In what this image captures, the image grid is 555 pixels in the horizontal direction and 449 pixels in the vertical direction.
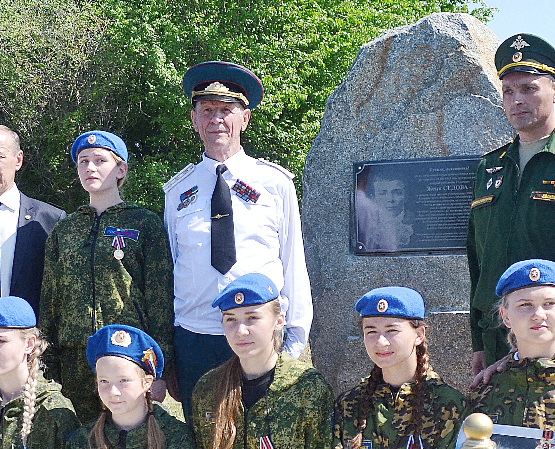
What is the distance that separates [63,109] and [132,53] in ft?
5.43

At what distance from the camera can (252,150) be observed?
1883 centimetres

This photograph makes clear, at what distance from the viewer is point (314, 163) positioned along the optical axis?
4.78 m

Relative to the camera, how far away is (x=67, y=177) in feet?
58.9

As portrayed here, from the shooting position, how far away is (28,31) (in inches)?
679

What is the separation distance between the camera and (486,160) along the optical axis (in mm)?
3943

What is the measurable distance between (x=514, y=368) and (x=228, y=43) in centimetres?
1545

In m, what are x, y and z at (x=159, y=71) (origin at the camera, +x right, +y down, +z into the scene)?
(-2.14, -2.77, 17.27)

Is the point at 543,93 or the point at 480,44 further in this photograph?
the point at 480,44

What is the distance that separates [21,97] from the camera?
17.4 meters

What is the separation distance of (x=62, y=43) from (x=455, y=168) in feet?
46.4

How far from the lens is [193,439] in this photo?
3.36 meters

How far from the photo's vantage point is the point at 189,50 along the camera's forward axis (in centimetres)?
1803

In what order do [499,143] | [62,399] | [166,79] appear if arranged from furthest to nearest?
[166,79] > [499,143] > [62,399]

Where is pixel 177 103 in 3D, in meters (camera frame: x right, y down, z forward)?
(-1.86, -2.22, 17.52)

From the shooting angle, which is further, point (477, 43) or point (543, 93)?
point (477, 43)

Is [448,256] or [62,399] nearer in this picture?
[62,399]

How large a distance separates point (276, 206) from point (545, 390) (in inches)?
55.2

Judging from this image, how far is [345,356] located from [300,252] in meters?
0.84

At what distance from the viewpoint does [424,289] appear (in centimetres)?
452

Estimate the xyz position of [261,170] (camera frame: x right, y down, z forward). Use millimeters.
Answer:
(-69, -220, 3941)

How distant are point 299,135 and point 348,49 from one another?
227cm

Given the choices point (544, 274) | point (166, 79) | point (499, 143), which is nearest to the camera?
point (544, 274)
